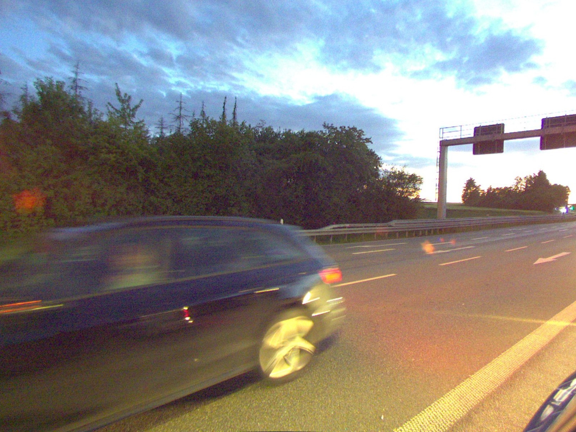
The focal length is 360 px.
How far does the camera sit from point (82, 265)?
11.3ft

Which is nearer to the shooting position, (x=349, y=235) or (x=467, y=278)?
(x=467, y=278)

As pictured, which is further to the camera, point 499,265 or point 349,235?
point 349,235

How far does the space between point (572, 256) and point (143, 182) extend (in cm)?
1829

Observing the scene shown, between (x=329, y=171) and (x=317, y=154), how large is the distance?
2152 mm

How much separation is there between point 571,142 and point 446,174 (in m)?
8.44

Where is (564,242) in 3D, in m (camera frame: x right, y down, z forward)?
(13.96, 1.27, 18.35)

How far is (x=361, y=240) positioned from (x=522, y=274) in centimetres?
1217

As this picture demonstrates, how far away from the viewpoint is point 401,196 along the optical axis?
30.6 m

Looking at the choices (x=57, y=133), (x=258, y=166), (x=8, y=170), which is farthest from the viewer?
(x=258, y=166)

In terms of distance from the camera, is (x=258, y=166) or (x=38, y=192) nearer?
(x=38, y=192)

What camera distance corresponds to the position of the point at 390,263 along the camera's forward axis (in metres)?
10.8

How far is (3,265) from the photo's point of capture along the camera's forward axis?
2.96m

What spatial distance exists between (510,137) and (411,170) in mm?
7435

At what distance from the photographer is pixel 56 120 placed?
19.2 meters

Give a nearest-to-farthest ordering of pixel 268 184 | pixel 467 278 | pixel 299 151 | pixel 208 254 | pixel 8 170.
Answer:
1. pixel 208 254
2. pixel 467 278
3. pixel 8 170
4. pixel 268 184
5. pixel 299 151

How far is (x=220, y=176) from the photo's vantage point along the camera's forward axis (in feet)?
66.2

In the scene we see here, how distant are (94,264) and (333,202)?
72.6 ft

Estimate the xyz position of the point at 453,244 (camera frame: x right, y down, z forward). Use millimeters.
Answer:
(7950, 1317, 17326)

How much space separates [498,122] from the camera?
28.8 meters

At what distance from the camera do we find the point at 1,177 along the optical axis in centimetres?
1417

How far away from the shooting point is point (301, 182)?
77.1ft

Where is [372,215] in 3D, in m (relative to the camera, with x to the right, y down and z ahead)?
(6.63, -0.07, 28.31)
